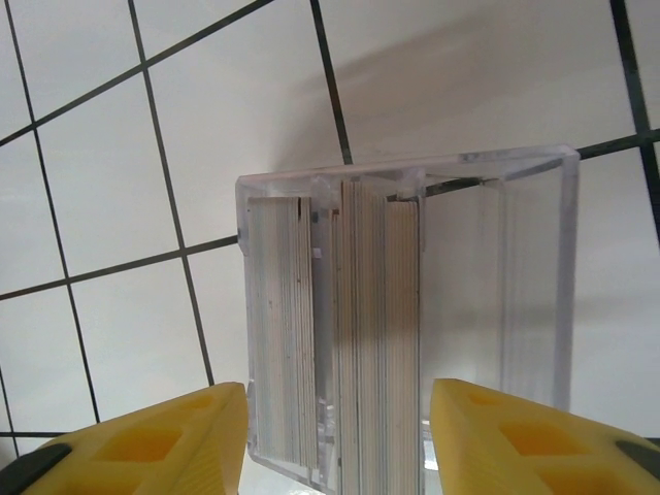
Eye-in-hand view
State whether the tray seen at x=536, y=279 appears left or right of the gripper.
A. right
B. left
A

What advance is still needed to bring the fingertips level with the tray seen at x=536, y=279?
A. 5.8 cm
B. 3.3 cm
A

